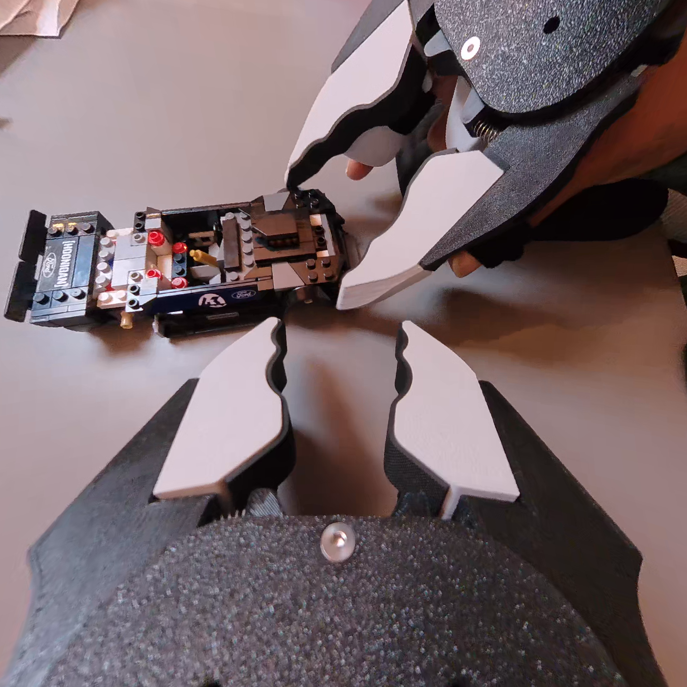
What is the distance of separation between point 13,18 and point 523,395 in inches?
19.11

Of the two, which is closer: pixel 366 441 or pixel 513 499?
pixel 513 499

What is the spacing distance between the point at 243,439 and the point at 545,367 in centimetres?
17.0

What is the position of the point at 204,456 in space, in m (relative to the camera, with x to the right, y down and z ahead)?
(-0.032, 0.026, 0.067)

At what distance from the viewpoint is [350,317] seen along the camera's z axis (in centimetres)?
17.2

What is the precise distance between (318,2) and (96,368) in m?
0.406

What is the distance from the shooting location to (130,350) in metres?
0.159

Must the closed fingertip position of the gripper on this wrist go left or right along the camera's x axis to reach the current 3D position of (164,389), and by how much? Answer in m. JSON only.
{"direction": "left", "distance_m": 0.093}

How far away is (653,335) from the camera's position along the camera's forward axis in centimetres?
17.6

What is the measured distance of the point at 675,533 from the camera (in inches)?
5.43

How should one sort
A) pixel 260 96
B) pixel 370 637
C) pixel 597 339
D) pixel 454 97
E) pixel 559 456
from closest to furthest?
pixel 370 637 → pixel 454 97 → pixel 559 456 → pixel 597 339 → pixel 260 96

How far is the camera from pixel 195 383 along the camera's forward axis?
0.087m

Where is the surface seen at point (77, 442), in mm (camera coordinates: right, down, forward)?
(-130, 48, 141)

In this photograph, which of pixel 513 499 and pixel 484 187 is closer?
pixel 513 499

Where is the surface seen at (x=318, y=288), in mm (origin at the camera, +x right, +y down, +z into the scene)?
(-13, -29, 153)

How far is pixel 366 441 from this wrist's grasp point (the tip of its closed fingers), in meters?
0.061

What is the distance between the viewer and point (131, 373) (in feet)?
0.506

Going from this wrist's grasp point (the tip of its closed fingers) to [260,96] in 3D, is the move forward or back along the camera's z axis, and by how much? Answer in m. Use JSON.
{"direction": "forward", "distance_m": 0.096}

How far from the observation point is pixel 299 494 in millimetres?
138

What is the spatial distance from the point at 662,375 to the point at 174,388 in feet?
0.900

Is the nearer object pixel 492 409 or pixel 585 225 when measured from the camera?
pixel 492 409

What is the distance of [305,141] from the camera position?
14.8 cm

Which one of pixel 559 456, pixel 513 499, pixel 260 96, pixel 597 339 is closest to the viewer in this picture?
pixel 513 499

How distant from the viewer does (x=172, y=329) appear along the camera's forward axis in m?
0.160

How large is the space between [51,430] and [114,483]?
12.7 cm

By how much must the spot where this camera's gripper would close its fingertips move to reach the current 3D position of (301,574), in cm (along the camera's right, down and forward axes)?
(-0.5, 4.6, -9.8)

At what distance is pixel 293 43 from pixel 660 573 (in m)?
0.451
